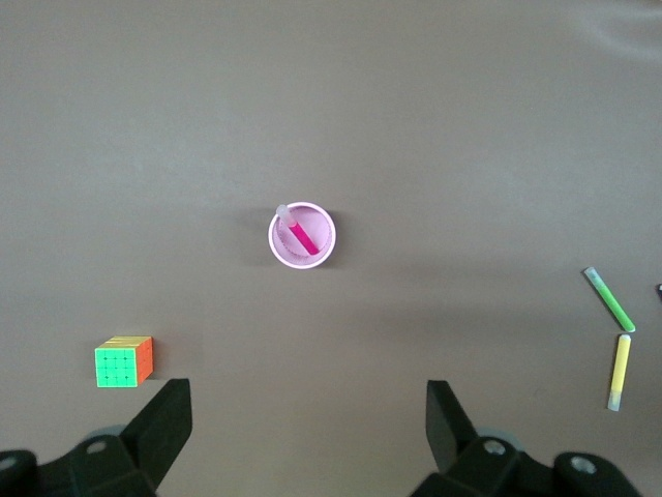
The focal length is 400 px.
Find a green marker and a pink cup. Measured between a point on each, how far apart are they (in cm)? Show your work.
Green marker: at (626, 323), depth ≈ 66.8 cm
Pink cup: at (316, 222), depth ≈ 62.3 cm
Offset across the image ≈ 54.6 cm
Depth offset = 66.8 - 62.3 = 4.5 cm
Total distance = √(offset across the image² + depth offset²) = √(54.6² + 4.5²) = 54.8 cm
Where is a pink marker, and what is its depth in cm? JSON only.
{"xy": [283, 212], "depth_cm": 53.2}
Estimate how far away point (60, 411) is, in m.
0.651
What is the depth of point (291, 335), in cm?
65.4
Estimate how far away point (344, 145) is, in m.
0.627
